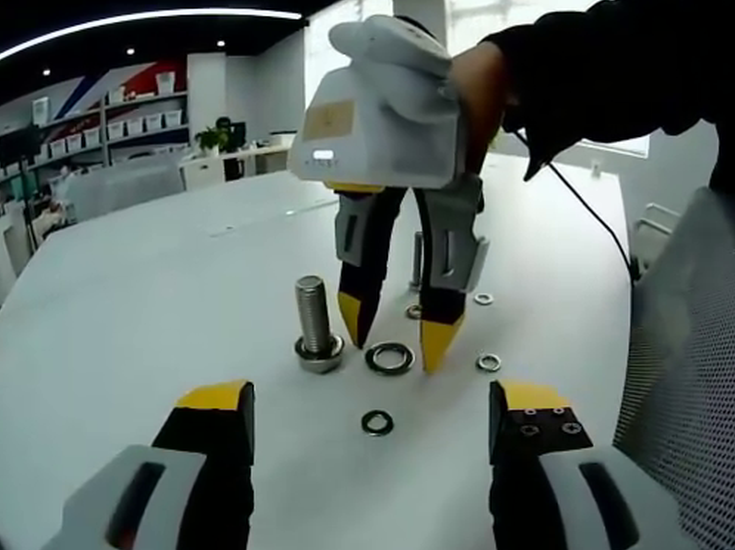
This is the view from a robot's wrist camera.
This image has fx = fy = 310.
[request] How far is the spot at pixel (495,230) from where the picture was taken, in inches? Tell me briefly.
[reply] Along the camera's viewing axis, the spot at pixel (495,230) is 19.1 in out.
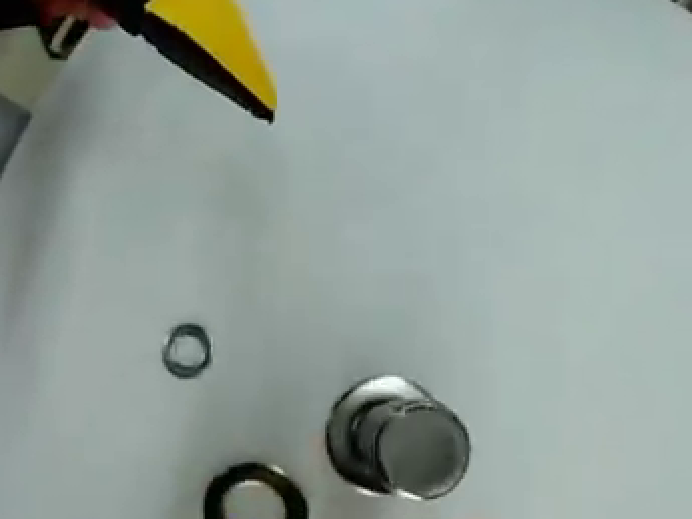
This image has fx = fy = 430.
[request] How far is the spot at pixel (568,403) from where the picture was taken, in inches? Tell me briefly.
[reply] Along the camera's viewing axis, the spot at pixel (568,403) is 5.4 in out.
